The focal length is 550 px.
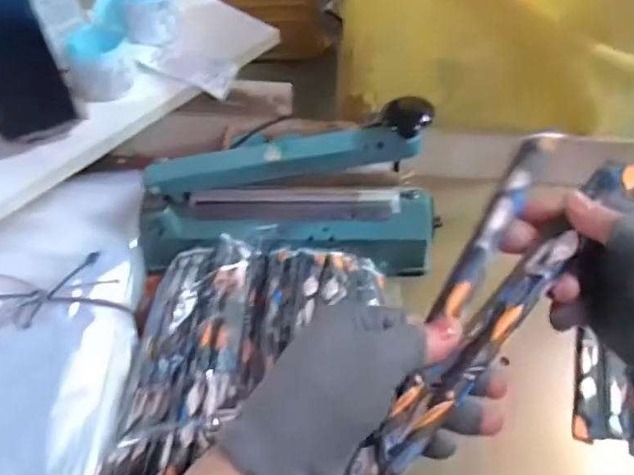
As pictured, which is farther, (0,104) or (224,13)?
(224,13)

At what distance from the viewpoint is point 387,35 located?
2.015ft

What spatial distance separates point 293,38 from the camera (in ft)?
5.20

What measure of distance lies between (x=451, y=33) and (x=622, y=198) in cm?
30.1

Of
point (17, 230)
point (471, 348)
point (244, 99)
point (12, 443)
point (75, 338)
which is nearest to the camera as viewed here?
point (471, 348)

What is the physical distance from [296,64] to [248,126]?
1.05 metres

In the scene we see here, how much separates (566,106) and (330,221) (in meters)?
0.29

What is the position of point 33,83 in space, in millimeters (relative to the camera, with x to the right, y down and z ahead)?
(-274, -149, 526)

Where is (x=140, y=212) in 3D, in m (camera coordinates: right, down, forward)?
(-0.179, -0.025, 0.552)

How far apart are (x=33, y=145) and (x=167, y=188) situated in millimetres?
149

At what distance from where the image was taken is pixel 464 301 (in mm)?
295

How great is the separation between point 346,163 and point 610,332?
0.27 metres

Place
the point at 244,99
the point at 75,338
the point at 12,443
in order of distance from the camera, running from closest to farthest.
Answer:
the point at 12,443 < the point at 75,338 < the point at 244,99

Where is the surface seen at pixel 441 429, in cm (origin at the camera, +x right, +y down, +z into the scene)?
(6.2, 9.6, 27.4)

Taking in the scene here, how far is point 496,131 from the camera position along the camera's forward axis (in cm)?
64.2

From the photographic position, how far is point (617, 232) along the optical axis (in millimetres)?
289

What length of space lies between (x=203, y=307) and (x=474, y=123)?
0.37 m

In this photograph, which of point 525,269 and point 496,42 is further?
point 496,42

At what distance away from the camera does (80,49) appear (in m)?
0.57

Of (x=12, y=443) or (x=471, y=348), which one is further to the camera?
(x=12, y=443)

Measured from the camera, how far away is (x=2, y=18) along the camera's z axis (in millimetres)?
495

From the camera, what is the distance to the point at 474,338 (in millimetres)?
294

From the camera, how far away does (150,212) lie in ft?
1.80
